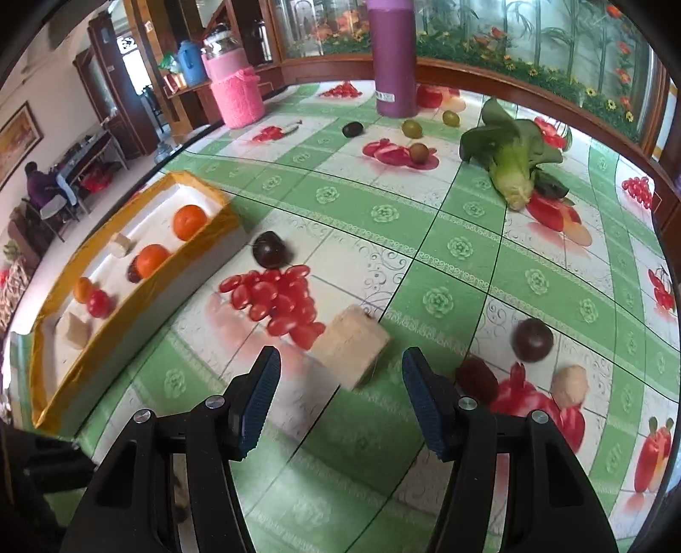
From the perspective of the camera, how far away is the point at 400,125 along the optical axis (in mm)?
305

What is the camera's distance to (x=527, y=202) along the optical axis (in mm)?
186

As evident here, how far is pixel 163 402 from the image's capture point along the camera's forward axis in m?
0.141

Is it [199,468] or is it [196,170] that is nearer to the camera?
[199,468]

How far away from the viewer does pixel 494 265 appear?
17.0 centimetres

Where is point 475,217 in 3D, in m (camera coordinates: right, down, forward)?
(0.117, -0.057, 0.197)

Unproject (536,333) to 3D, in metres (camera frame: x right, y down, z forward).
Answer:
(0.116, 0.029, 0.119)

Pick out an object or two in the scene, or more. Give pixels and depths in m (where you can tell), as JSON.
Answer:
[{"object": "pale chunk", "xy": [569, 385]}, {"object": "pink knitted jar", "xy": [236, 96], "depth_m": 0.324}, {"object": "date", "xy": [477, 377], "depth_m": 0.116}, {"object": "leafy green vegetable", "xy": [511, 162], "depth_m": 0.183}, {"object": "big beige block", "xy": [356, 343], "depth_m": 0.120}, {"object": "purple bottle", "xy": [394, 55]}]

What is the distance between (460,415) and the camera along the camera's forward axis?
0.070 meters

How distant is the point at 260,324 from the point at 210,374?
0.162 ft

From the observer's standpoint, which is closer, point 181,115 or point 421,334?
point 421,334

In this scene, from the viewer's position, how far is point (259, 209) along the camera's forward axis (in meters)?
0.232

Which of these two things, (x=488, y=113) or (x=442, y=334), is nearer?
(x=442, y=334)

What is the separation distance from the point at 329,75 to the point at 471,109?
995mm

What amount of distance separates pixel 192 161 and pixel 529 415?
469 millimetres

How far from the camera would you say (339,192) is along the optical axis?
23.1 centimetres

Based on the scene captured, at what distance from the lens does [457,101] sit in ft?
1.024

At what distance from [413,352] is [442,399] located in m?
0.031
